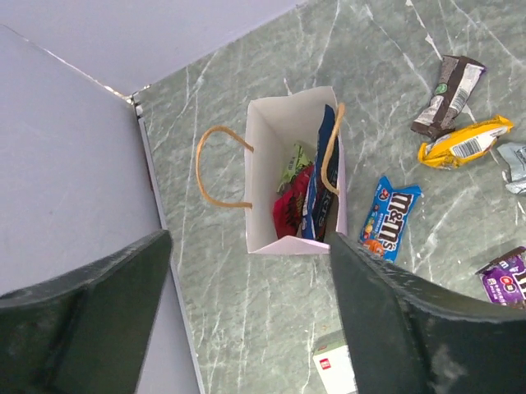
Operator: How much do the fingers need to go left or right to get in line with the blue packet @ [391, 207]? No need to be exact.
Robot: Right: 17 cm.
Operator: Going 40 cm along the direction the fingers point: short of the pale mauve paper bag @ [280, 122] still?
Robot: No.
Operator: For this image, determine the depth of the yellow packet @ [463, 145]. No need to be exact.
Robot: Approx. 40 cm.
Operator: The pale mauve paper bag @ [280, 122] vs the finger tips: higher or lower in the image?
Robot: Higher.
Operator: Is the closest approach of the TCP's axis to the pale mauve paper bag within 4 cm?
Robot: No.
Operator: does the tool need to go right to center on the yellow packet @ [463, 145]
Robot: Yes.
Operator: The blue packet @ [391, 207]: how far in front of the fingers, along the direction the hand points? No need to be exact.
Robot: Approx. 19 cm.
